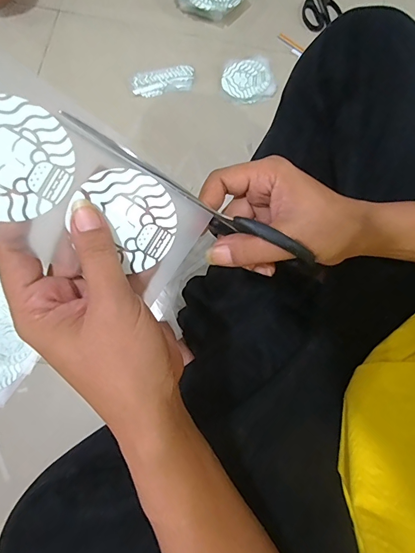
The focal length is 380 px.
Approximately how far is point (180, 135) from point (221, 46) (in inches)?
7.84

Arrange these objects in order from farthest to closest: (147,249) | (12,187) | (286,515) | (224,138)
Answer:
(224,138), (286,515), (147,249), (12,187)

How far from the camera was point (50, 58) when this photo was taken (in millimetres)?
645

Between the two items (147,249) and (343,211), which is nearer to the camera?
(147,249)

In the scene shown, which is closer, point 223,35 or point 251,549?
point 251,549

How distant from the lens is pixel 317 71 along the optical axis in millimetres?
379

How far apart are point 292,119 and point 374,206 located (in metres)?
0.179

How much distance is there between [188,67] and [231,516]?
2.162 ft

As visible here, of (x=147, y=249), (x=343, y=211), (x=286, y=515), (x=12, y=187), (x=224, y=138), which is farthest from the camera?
(x=224, y=138)

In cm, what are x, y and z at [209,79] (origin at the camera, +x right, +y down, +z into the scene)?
(0.4, -35.6, 65.4)

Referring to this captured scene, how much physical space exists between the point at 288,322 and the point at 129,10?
634 millimetres

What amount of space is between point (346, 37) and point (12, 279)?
0.374 meters

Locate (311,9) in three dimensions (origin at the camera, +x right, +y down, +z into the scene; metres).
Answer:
(0.201, -0.514, 0.676)

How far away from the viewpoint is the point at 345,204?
286mm

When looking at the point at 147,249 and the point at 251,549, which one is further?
the point at 251,549

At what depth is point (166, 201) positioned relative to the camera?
0.248m

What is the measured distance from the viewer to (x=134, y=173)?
241 millimetres

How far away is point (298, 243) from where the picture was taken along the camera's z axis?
10.55 inches

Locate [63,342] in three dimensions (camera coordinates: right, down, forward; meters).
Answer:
(-0.080, 0.035, 0.220)

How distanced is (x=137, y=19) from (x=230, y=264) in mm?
632

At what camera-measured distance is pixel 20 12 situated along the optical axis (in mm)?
661

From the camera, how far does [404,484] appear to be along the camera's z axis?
11.73 inches

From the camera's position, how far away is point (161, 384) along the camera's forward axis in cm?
23.6
